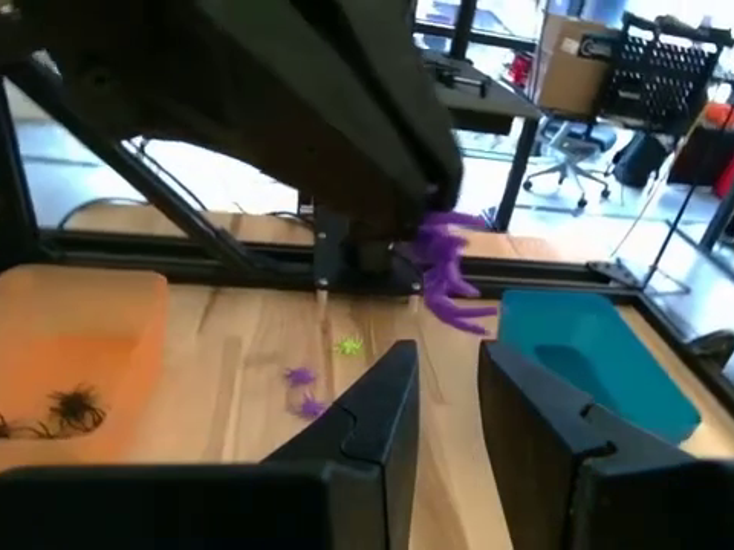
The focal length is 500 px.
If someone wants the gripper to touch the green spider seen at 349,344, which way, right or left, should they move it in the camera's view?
Left.
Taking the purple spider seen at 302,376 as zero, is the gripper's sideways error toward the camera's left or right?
Right.
